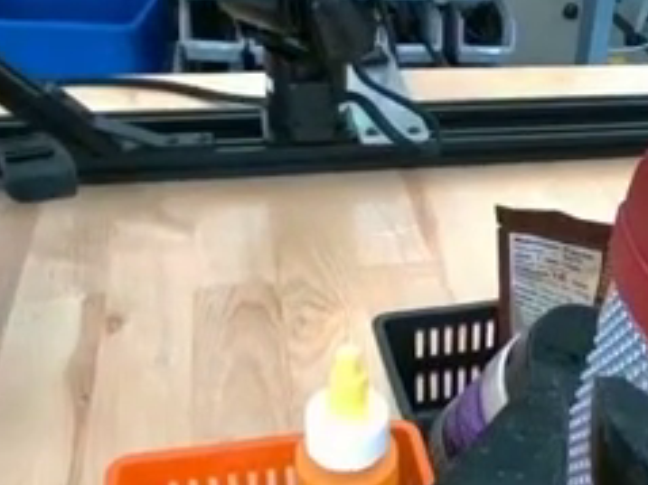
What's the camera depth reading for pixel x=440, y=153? about 63.3 centimetres
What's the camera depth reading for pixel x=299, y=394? about 43.8 centimetres
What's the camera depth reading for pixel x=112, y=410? about 43.4 centimetres
